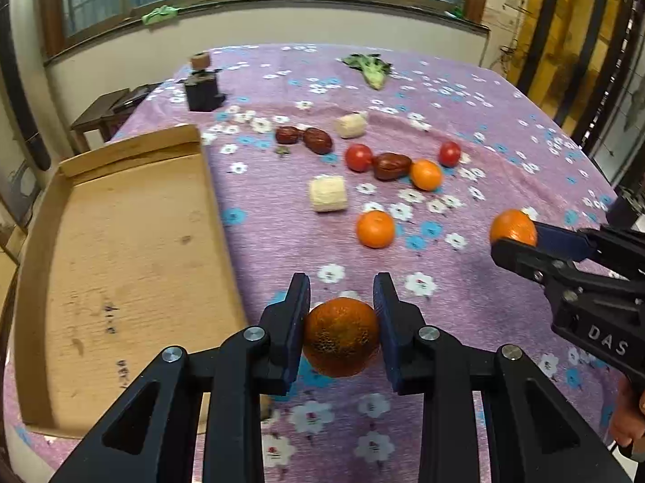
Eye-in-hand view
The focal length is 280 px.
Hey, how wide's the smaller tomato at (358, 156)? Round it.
Close to 3 cm.
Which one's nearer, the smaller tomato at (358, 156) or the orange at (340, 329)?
The orange sits closer.
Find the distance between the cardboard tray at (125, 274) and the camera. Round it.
About 18 cm from the camera.
